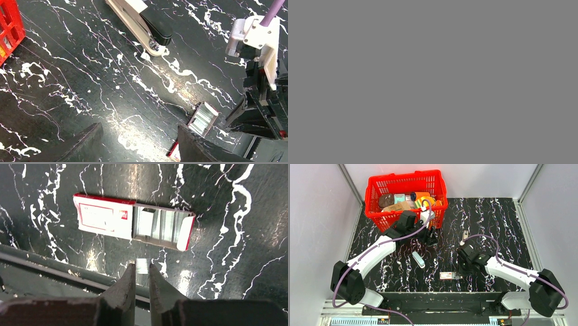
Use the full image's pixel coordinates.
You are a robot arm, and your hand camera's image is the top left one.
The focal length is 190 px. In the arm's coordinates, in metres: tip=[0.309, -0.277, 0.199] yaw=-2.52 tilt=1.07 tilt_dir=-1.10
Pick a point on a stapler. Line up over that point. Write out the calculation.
Stapler: at (138, 12)
Where the gripper would land: (110, 133)
Offset right in the image ~ 0.030 m
Offset up in the image ~ 0.195 m
Image right, in the arm's axes = (cos(yaw), sin(yaw)) = (cos(-2.52), sin(-2.52)) = (-0.813, -0.582)
Image up, in the arm's axes = (-sin(yaw), cos(yaw)) = (0.582, -0.813)
Move = offset right * image right + offset up * image up = 0.030 * (-0.813, -0.582) + 0.195 * (0.582, -0.813) = (0.089, -0.176) m
New position = tip + move = (0.309, -0.277) + (0.089, -0.176) = (0.398, -0.453) m
Distance to move = sqrt(0.089**2 + (-0.176)**2) = 0.197 m
Lined up before moving (within 0.02 m)? 0.197 >= 0.02, so no
